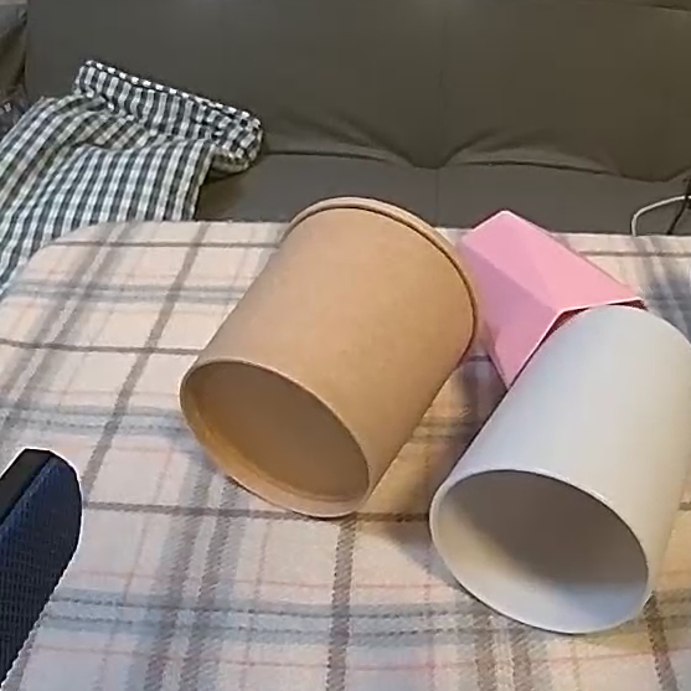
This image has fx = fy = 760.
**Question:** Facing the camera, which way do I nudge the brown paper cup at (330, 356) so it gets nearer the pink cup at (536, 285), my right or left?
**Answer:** left

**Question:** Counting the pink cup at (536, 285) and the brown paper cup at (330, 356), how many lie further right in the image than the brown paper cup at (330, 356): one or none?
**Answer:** one

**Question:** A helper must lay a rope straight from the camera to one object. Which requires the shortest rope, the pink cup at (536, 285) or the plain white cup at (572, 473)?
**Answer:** the plain white cup

